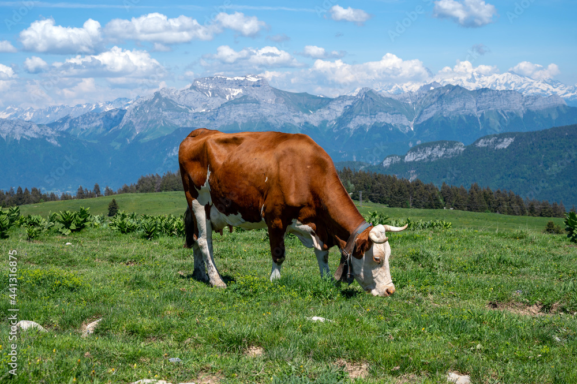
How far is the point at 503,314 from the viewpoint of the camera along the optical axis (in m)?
7.27

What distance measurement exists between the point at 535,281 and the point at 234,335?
720 centimetres

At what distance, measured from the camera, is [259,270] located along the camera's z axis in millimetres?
11805

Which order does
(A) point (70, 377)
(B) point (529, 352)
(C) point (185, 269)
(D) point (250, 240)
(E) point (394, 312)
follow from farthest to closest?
1. (D) point (250, 240)
2. (C) point (185, 269)
3. (E) point (394, 312)
4. (B) point (529, 352)
5. (A) point (70, 377)

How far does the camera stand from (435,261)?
11.8 m

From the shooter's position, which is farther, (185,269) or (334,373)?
(185,269)

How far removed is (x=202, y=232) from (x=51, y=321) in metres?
4.11

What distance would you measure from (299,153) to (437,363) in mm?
4865

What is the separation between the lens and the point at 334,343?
242 inches

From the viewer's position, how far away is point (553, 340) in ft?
21.3

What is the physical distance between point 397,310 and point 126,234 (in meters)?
12.7

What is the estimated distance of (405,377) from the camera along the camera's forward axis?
216 inches

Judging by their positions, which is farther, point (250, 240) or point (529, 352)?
point (250, 240)

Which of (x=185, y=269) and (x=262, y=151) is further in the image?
(x=185, y=269)

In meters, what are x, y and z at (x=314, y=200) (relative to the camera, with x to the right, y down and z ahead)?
(0.52, 0.18, 8.90)

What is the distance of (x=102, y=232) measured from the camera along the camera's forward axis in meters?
17.5

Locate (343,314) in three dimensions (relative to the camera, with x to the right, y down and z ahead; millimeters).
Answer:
(904, 2039, 7258)

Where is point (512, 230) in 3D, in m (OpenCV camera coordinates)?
(9.38, 1.59, 18.31)

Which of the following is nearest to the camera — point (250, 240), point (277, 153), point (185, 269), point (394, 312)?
point (394, 312)

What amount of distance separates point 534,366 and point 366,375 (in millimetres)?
2138

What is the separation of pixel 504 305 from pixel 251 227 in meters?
5.50

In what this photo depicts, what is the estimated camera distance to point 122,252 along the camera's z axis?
13.7 meters

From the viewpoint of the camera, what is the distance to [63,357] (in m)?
5.43
